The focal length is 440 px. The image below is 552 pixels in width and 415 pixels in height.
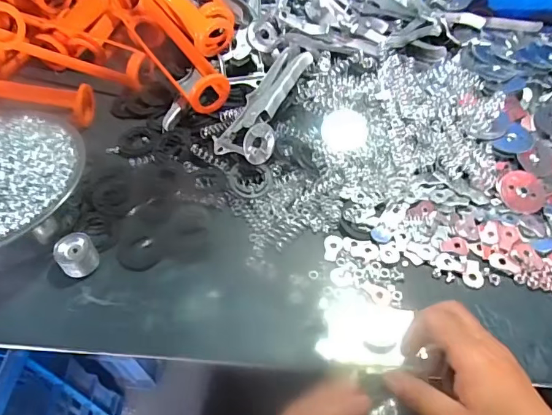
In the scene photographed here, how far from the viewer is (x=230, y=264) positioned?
43.2 cm

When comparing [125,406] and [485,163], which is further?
[125,406]

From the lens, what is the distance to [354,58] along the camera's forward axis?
55.5 cm

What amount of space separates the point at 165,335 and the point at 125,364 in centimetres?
55.4

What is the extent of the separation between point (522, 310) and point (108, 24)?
630mm

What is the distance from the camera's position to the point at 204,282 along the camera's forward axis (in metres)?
0.424

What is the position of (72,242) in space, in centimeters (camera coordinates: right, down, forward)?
(-19.5, 3.3, 42.2)

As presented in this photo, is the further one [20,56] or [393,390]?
[20,56]

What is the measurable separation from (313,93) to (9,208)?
34.4 cm

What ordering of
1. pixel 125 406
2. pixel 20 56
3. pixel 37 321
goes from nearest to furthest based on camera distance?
pixel 37 321 → pixel 20 56 → pixel 125 406

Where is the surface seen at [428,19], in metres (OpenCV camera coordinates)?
(0.194, -0.239, 0.561)

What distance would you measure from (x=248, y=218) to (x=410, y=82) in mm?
243

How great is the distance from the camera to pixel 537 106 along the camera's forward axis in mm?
523

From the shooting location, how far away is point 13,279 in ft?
1.428

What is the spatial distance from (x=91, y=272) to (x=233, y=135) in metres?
0.209

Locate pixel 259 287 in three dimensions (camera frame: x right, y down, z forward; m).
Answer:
(-0.016, 0.076, 0.419)

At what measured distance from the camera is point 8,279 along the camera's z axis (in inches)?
17.15

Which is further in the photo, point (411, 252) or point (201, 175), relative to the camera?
point (201, 175)

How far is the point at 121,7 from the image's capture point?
2.149 feet

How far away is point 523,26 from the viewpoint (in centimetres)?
59.0

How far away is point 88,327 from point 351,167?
1.004 ft

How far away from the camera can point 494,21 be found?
22.71 inches

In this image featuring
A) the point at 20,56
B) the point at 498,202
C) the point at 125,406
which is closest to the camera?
the point at 498,202
